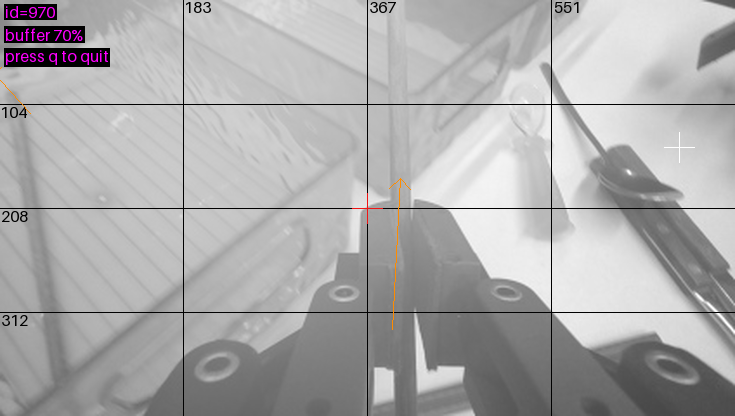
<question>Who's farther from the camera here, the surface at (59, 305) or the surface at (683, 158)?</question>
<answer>The surface at (683, 158) is the farther one.</answer>
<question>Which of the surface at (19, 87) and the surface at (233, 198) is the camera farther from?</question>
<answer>Farther: the surface at (19, 87)</answer>
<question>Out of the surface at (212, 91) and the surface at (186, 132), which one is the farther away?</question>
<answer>The surface at (186, 132) is deeper.</answer>
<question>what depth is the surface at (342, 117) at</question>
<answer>Roughly 20.8 centimeters.</answer>
